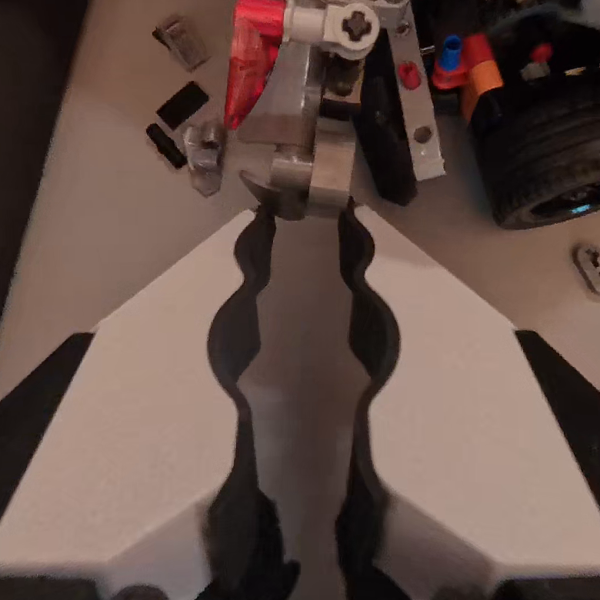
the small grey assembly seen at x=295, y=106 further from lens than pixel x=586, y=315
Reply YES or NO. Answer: NO
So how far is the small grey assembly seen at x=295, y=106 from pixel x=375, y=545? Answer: 8.2 centimetres
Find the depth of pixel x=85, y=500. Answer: 7.0 centimetres
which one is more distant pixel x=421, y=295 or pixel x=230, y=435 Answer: Pixel x=421, y=295
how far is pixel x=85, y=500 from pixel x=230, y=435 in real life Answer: 1.8 centimetres
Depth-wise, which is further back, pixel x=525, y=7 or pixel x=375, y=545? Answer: Pixel x=525, y=7
